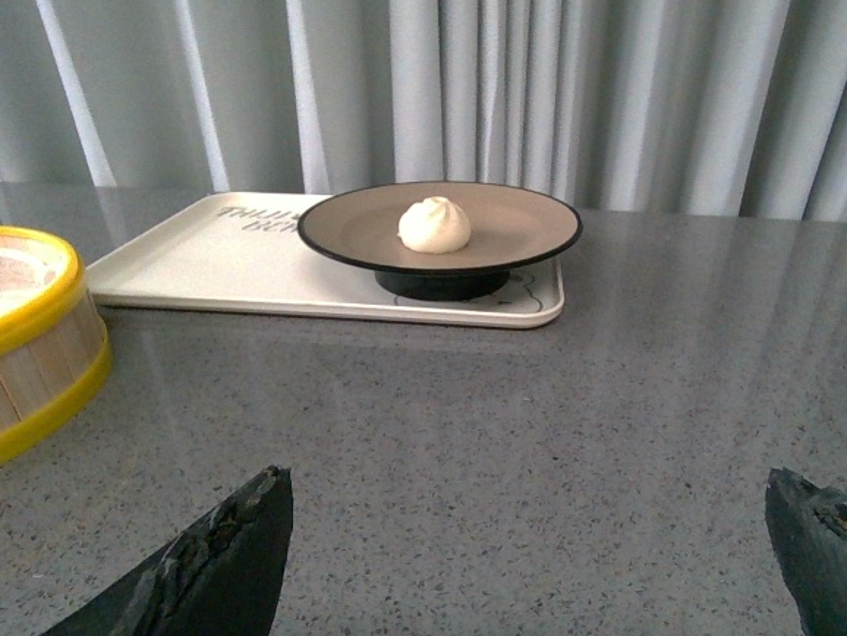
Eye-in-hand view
> tcp to the empty yellow-rimmed bamboo steamer along the approach axis, how far
[A] 0.388 m
[B] 0.181 m
[C] 0.084 m
[D] 0.039 m
[B] 0.181 m
> Does the end effector need a leftward or rightward shift to align with the empty yellow-rimmed bamboo steamer?
[A] right
[B] left
[B] left
> the depth at the black-rimmed plate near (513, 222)?
[A] 0.346 m
[B] 0.517 m
[B] 0.517 m
> how far is the white bun off the gripper centerline, left or right?
[A] 0.035 m to the left
[B] 0.035 m to the right
[A] 0.035 m to the left
> Within 0.04 m, is the end effector aimed at the black-rimmed plate?
[A] Yes
[B] No
[B] No
